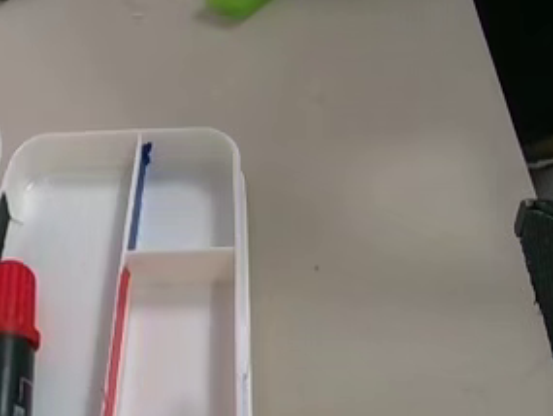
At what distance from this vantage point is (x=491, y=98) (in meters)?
0.318

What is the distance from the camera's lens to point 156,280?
0.810 ft

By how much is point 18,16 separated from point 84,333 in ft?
0.657

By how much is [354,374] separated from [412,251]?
0.170 feet

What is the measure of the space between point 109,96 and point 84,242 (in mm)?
84

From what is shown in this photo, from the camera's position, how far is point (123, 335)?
0.231 metres

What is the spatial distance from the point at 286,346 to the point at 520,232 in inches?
5.25

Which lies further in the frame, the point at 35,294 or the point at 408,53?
the point at 408,53

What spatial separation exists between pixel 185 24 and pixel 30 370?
19.7 cm

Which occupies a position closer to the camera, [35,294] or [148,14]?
[35,294]

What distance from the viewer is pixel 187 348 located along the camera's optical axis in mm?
230

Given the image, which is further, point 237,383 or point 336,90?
point 336,90

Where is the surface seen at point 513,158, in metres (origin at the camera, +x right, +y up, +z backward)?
(0.087, 0.019, -0.291)

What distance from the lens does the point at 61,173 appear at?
0.936 ft

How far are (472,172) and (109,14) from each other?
0.626ft

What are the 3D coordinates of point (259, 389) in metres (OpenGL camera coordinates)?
(-0.005, -0.051, -0.220)

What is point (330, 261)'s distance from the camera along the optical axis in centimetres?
25.5

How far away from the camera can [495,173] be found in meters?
0.284

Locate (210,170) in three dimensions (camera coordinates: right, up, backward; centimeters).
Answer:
(-2.5, 1.4, -28.4)

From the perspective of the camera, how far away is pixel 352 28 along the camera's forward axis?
1.170ft

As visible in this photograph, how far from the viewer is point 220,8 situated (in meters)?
0.364
